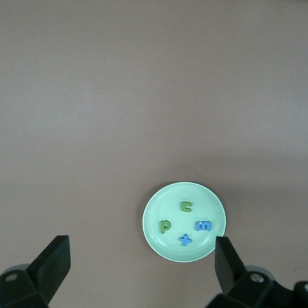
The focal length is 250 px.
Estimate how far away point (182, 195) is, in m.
0.61
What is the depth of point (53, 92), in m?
0.58
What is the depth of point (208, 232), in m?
0.61
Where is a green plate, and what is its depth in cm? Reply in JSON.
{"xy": [159, 205], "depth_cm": 60.7}
